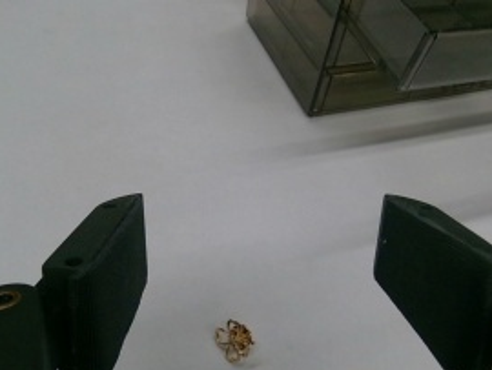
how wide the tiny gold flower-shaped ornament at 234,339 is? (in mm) A gripper closing on the tiny gold flower-shaped ornament at 234,339 needs an opening of about 15 millimeters.
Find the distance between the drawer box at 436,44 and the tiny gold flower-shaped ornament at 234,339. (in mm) The drawer box at 436,44 and the tiny gold flower-shaped ornament at 234,339 are 156 millimeters apart.
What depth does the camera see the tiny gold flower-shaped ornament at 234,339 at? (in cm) The tiny gold flower-shaped ornament at 234,339 sits 17.7 centimeters from the camera.
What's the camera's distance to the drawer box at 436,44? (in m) Looking through the camera, the drawer box at 436,44 is about 0.169 meters away.
